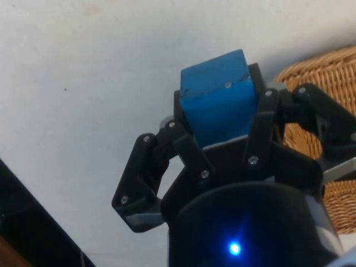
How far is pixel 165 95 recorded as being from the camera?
17.49 inches

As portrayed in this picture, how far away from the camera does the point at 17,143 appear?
20.41 inches

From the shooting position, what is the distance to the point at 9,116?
0.486 meters

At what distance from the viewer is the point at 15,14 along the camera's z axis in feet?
1.279

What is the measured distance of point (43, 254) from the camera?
1.709 meters

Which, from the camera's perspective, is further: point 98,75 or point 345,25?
point 98,75

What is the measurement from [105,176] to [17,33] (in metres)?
0.248

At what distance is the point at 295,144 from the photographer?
0.422 meters

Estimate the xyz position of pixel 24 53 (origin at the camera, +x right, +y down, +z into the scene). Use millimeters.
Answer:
(-191, -106, 420)

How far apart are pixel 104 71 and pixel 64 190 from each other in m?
0.253

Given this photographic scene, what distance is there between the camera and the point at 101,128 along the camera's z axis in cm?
48.8

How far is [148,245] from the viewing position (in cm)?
66.8

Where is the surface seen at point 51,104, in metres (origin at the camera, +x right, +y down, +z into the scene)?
(-0.174, -0.048, 0.467)

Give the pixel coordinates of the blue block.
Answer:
(219, 100)

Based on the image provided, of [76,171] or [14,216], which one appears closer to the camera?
[76,171]

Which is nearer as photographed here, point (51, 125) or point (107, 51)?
point (107, 51)

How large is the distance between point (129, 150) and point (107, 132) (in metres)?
0.044

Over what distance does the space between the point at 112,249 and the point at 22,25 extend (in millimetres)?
458
